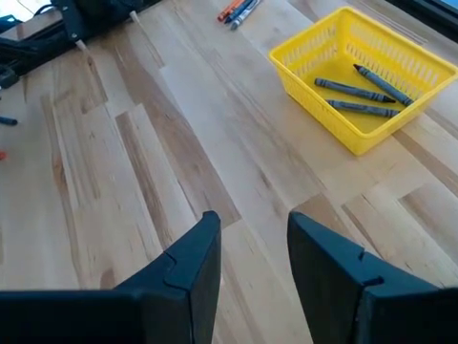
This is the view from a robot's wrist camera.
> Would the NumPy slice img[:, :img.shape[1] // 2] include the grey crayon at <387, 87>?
no
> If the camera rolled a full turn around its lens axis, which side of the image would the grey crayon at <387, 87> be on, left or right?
right
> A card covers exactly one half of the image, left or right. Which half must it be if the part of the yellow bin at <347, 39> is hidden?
right
